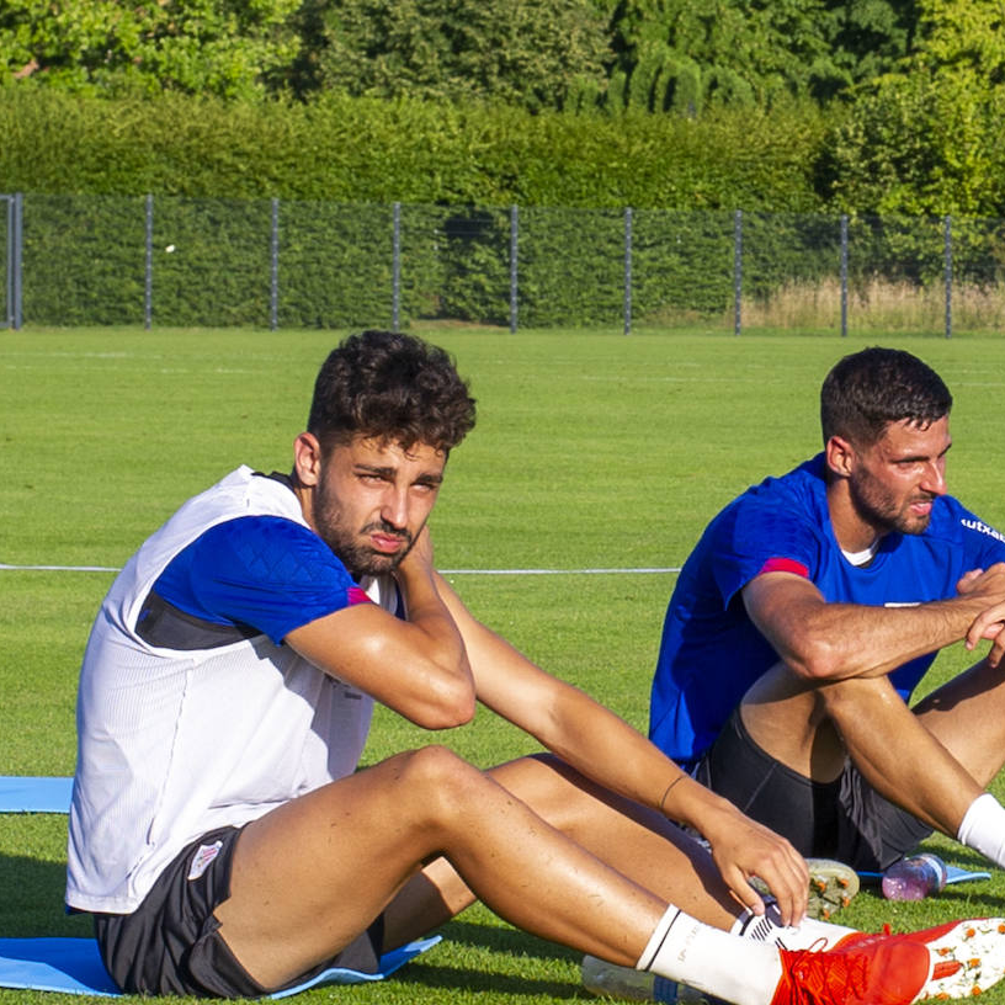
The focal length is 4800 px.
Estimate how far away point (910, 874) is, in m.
11.617
